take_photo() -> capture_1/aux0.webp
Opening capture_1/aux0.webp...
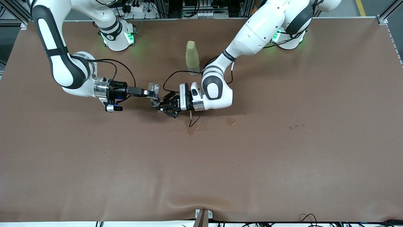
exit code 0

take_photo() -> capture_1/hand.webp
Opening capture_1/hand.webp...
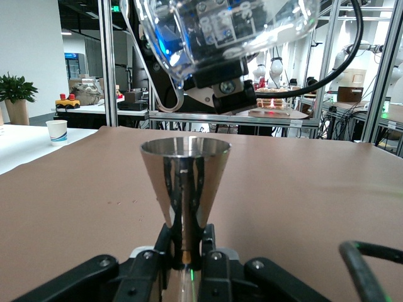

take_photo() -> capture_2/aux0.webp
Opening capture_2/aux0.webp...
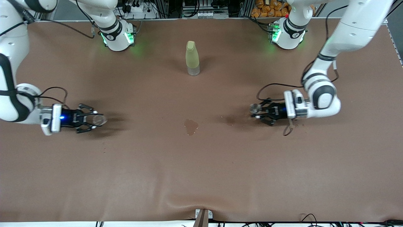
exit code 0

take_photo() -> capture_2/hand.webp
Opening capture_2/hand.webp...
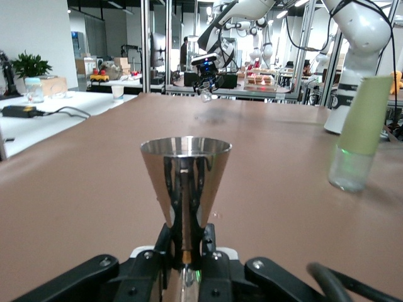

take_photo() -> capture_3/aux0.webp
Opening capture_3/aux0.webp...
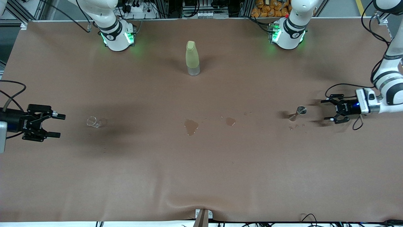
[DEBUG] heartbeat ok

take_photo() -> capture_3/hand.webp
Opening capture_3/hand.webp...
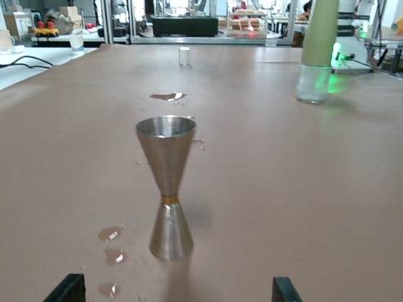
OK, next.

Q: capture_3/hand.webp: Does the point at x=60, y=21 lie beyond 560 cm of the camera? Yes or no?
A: no
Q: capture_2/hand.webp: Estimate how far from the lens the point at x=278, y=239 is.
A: Roughly 36.7 cm.
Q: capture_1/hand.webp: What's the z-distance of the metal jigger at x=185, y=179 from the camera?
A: Roughly 10.4 cm.
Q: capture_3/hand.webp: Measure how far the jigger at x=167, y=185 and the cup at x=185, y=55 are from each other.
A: Around 105.2 cm.
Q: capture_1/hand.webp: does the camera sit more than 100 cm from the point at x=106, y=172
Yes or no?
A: no
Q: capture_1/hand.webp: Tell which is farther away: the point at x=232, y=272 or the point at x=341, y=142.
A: My answer is the point at x=341, y=142.
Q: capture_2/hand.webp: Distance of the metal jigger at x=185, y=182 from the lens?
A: It's about 10.4 cm away.
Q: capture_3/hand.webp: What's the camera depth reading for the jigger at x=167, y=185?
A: Roughly 25.5 cm.
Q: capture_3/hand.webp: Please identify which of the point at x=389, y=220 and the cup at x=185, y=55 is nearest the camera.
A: The point at x=389, y=220, it seems.
